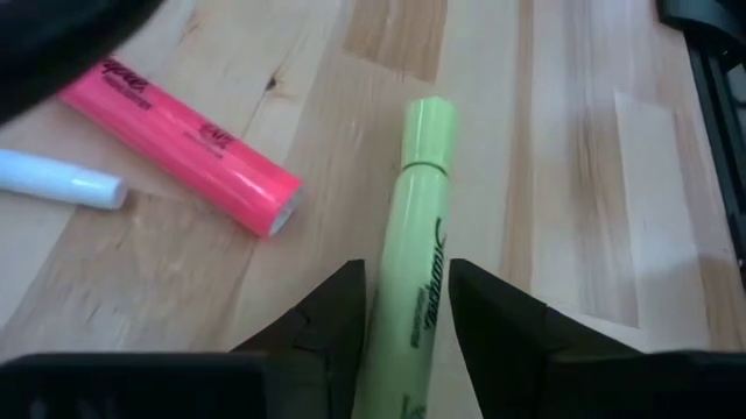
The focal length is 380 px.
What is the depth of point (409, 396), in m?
0.084
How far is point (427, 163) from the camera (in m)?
0.107
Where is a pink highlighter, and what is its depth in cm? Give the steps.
Position in the image: (154, 122)
Opposite edges: (165, 169), (201, 115)
Apparent span = √((201 - 165)² + (169 - 115)²) = 65 px
Actual span ≈ 1.6 cm
Distance = focal length · actual span / apparent span = 380 · 1.6 / 65 = 9.4 cm
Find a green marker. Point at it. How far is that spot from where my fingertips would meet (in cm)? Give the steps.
Where the fingertips would meet: at (410, 278), depth ≈ 11.0 cm
Green marker: at (394, 378), depth ≈ 8.4 cm
Ahead = object depth - fingertip depth = 8.4 - 11.0 = -2.6 cm
Right of the fingertips ≈ -0.6 cm
Down from the fingertips ≈ 1.8 cm
Distance = √(ahead² + right² + down²) = √((-2.6)² + (-0.6)² + 1.8²) = 3.2 cm
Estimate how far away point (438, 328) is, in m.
0.104
